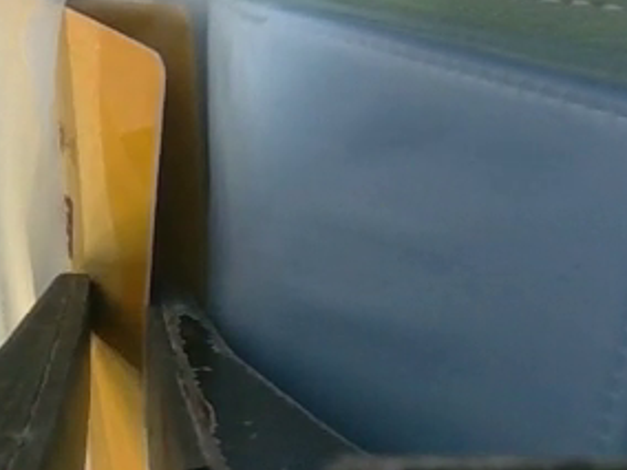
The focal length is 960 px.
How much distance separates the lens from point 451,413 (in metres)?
0.11

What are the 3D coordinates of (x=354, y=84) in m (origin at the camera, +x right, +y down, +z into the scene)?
(0.004, -0.017, 0.107)

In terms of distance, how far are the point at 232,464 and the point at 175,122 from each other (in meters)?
0.06

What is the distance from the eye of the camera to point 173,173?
0.13m

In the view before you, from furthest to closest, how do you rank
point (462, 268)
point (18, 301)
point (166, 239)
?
point (18, 301)
point (166, 239)
point (462, 268)

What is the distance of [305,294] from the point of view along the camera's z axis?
11.9 centimetres

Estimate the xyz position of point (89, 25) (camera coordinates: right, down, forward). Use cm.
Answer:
(-3.1, -3.0, 13.0)

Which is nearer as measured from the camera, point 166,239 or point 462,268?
point 462,268

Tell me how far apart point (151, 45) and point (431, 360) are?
5.5 cm

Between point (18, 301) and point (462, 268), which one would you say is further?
point (18, 301)

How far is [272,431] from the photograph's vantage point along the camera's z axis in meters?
0.09

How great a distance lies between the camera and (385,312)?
0.11 m

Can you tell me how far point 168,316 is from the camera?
0.12 m

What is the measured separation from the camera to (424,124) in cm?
10.2

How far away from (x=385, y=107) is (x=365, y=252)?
17 mm

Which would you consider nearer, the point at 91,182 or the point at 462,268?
the point at 462,268

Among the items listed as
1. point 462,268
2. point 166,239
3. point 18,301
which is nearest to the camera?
point 462,268

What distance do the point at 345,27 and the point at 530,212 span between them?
2.8 cm

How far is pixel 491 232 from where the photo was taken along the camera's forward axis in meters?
0.10

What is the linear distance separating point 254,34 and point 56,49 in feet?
0.12

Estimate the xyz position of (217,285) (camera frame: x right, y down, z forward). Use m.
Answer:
(-0.013, 0.007, 0.130)

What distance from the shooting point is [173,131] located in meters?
0.13

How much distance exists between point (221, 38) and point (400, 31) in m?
0.03
